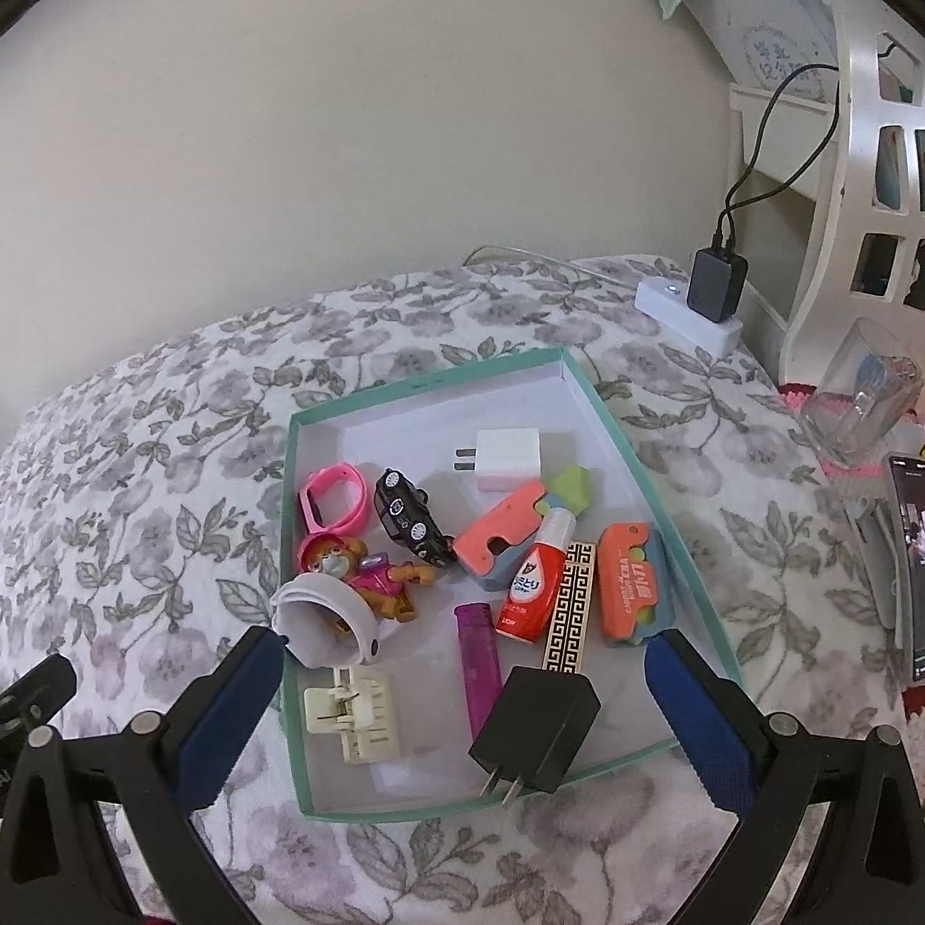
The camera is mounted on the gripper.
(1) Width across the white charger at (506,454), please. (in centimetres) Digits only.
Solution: 4.3
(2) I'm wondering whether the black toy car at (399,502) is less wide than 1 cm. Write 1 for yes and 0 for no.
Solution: 0
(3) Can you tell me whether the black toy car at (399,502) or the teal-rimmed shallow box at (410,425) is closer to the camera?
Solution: black toy car
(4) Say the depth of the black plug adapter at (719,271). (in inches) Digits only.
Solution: 12.3
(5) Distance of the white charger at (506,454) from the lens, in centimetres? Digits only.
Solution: 28.8
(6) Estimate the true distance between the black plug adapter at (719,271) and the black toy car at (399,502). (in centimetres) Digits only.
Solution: 35.2
